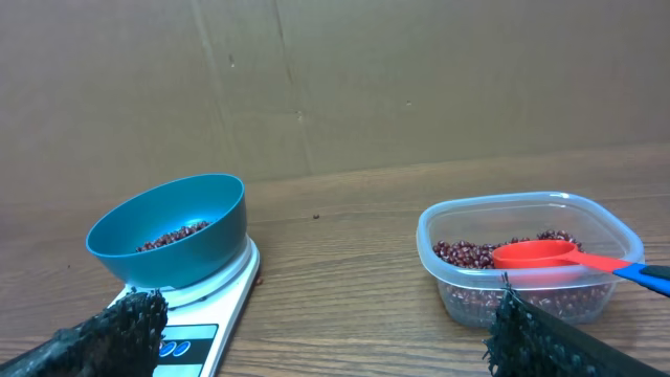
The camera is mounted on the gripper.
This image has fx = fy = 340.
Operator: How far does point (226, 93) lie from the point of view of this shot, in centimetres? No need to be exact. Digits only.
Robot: 61
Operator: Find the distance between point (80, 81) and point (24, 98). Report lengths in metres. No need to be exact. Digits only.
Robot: 0.14
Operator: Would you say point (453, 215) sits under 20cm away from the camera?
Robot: No.
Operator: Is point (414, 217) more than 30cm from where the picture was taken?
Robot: Yes.
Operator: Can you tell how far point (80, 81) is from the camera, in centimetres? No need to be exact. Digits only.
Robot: 64
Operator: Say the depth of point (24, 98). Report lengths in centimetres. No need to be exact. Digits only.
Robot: 68
